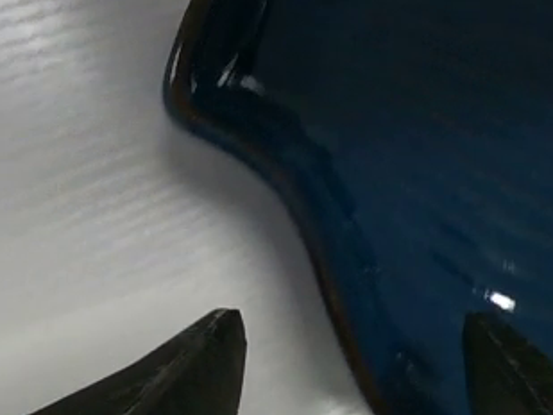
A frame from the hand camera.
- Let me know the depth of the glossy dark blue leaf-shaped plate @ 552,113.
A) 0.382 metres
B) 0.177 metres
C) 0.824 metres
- B
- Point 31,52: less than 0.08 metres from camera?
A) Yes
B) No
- B
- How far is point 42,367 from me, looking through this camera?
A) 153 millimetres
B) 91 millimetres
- A
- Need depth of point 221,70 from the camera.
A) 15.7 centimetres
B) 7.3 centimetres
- A
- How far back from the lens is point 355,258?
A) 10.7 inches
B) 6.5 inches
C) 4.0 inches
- B
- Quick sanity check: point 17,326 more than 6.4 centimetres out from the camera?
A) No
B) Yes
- B
